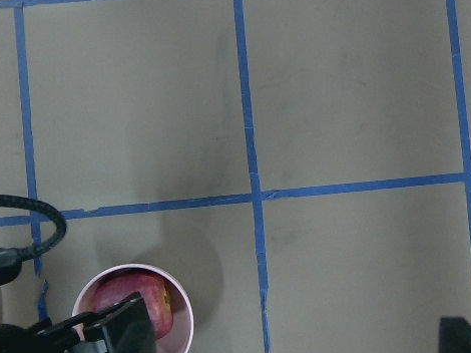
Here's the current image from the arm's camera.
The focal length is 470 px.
Q: How far from the camera would you say the small pink bowl located at (173, 346) is? Round it.
A: The small pink bowl located at (173, 346) sits 48 centimetres from the camera.
Q: How far from the camera would you say the dark red apple is? Round it.
A: The dark red apple sits 47 centimetres from the camera.
Q: From the wrist camera's point of view, how high or low is the small pink bowl located at (173, 346) relative to the gripper's aim? Round it.
A: Measured in the wrist cam image, the small pink bowl located at (173, 346)'s vertical distance from the end effector's aim line is 17 centimetres down.
Q: Do we move right or left to line up with the small pink bowl located at (173, 346)?
A: Relative to my fingers, the small pink bowl located at (173, 346) is on my left.
Q: Can you see if the dark red apple is left of the fingertips? Return a boolean.
A: true
